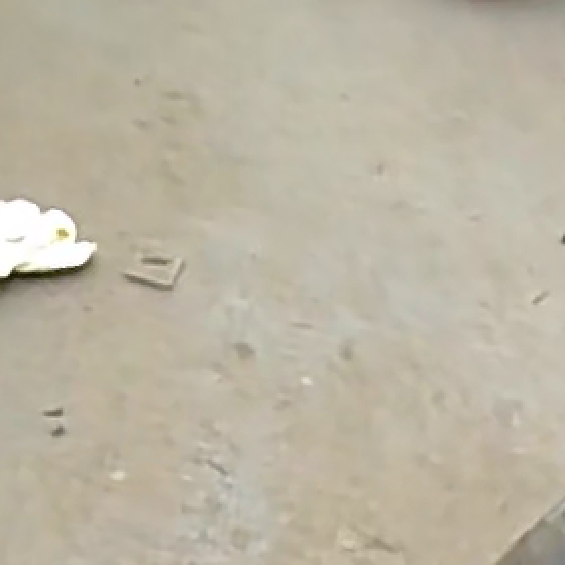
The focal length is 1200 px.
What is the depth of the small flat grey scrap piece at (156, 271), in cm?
71.1
